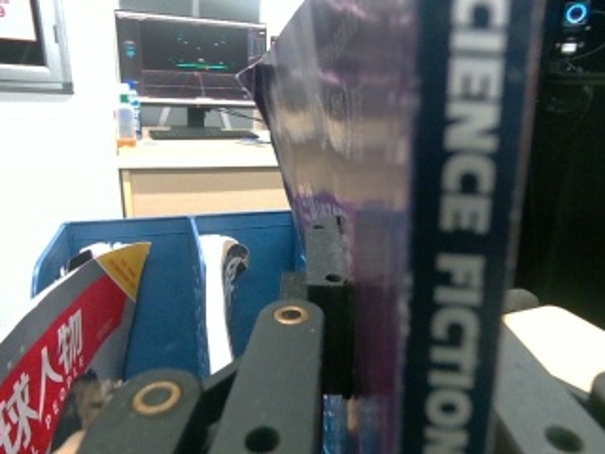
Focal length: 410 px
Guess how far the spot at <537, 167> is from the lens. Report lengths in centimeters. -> 153.4
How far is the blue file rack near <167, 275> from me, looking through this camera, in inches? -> 12.2
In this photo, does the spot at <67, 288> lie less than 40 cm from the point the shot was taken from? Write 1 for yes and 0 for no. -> 1
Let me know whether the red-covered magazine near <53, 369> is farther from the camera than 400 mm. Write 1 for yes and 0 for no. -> 0
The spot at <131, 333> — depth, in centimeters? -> 31.2
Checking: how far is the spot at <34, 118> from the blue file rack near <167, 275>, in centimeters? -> 120.3
